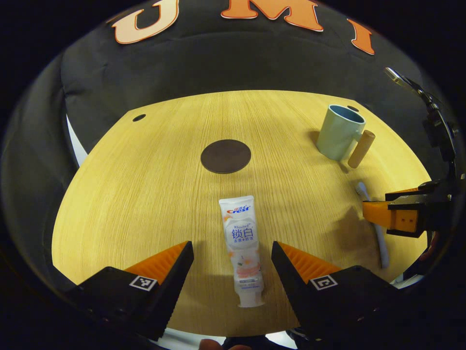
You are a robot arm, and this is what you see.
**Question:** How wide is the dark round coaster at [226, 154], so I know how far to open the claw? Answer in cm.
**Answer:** 9.3

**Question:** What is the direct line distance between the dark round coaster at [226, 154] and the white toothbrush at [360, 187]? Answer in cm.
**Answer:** 25.3

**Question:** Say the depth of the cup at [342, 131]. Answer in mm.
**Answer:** 195

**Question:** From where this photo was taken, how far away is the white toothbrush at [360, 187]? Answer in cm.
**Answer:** 19.5

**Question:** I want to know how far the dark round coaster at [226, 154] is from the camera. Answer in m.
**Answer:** 0.286

